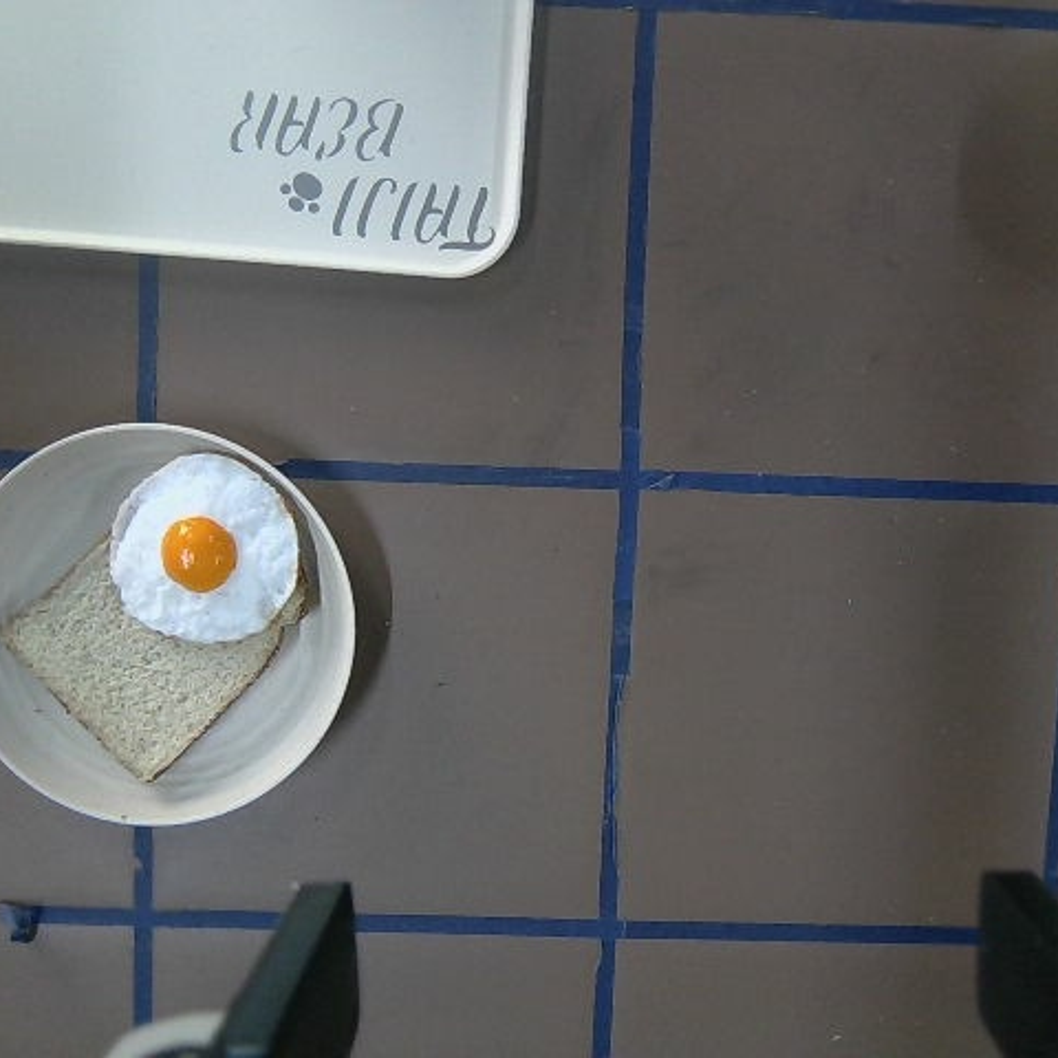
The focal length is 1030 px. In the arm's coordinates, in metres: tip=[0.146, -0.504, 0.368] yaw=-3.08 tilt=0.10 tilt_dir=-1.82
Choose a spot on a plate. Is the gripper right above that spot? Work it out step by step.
Plate: at (47, 512)
Where the gripper would land: (589, 628)
Error right in the picture ~ -0.267 m
Error up in the picture ~ 0.067 m
Picture right, in the arm's axes = (cos(yaw), sin(yaw)) = (cos(-3.08), sin(-3.08)) = (-0.998, -0.062)
Picture up, in the arm's axes = (-sin(yaw), cos(yaw)) = (0.062, -0.998)
Move = error right * picture right + error up * picture up = -0.267 * (-0.998, -0.062) + 0.067 * (0.062, -0.998) = (0.271, -0.050) m
Target = tip + move = (0.146, -0.504) + (0.271, -0.050) = (0.417, -0.554) m
Length of the move = sqrt(0.271**2 + (-0.050)**2) = 0.276 m
Lined up (within 0.02 m)? 0.276 >= 0.02, so no
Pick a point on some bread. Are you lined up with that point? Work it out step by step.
Bread: at (146, 693)
Where the gripper would land: (589, 628)
Error right in the picture ~ -0.222 m
Error up in the picture ~ -0.024 m
Picture right, in the arm's axes = (cos(yaw), sin(yaw)) = (cos(-3.08), sin(-3.08)) = (-0.998, -0.062)
Picture up, in the arm's axes = (-sin(yaw), cos(yaw)) = (0.062, -0.998)
Move = error right * picture right + error up * picture up = -0.222 * (-0.998, -0.062) + (-0.024) * (0.062, -0.998) = (0.220, 0.038) m
Target = tip + move = (0.146, -0.504) + (0.220, 0.038) = (0.366, -0.466) m
Length of the move = sqrt(0.220**2 + 0.038**2) = 0.223 m
Lined up (within 0.02 m)? 0.223 >= 0.02, so no
